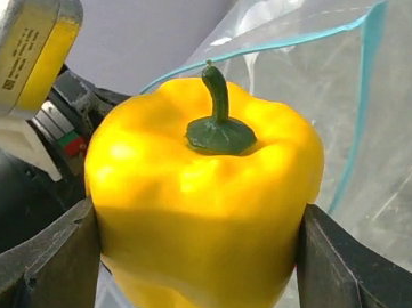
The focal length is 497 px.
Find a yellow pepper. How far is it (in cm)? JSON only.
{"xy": [200, 212], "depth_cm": 12.2}
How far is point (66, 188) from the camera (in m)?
0.187
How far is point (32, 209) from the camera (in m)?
0.198
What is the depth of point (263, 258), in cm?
12.8
